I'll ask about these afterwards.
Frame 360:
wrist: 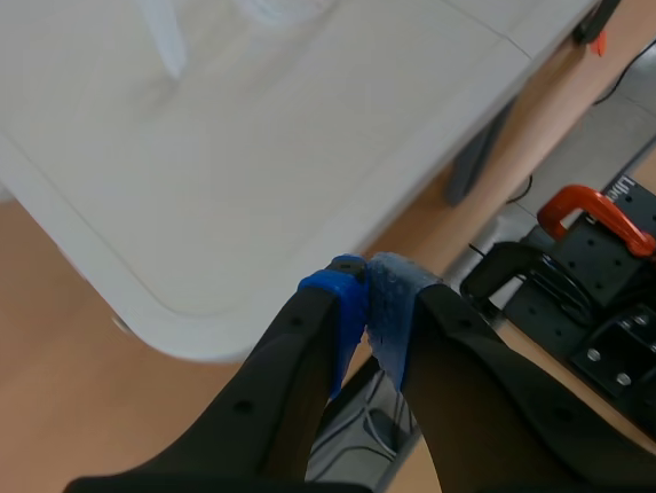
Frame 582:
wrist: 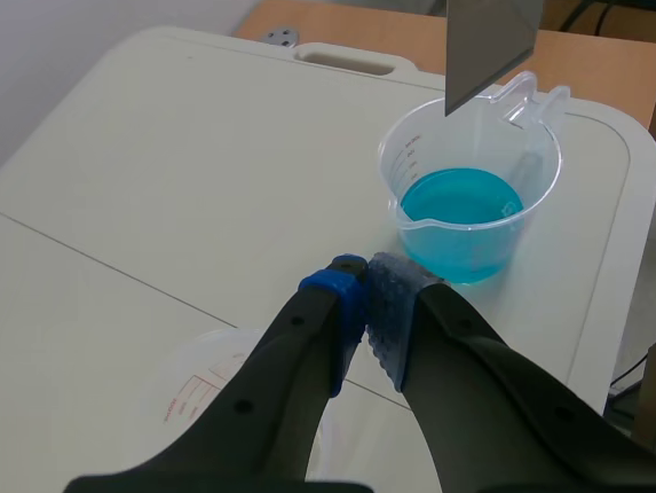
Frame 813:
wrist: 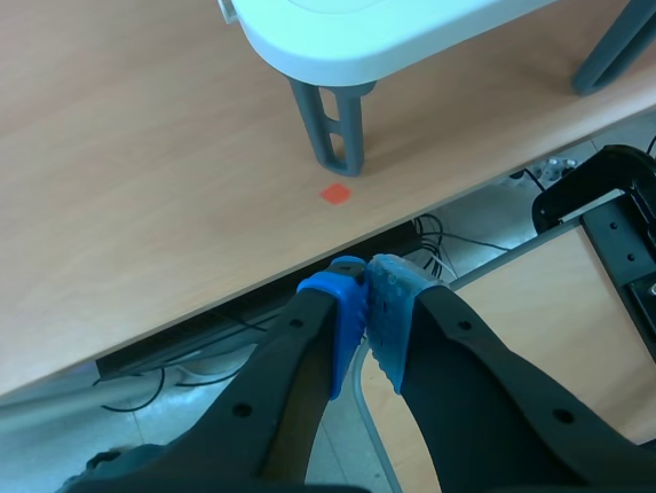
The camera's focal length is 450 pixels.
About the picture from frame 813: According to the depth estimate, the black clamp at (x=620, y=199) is 16 inches from the camera.
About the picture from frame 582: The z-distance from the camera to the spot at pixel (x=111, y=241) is 15 inches.
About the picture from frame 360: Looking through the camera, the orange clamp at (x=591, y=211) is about 17 inches away.
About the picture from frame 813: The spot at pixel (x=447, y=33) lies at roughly 9 inches from the camera.
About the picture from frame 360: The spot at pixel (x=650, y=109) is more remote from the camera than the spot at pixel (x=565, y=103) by 31 inches.
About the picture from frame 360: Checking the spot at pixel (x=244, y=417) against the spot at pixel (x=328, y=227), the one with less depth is the spot at pixel (x=244, y=417).
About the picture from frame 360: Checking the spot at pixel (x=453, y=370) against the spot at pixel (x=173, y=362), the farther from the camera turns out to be the spot at pixel (x=173, y=362).
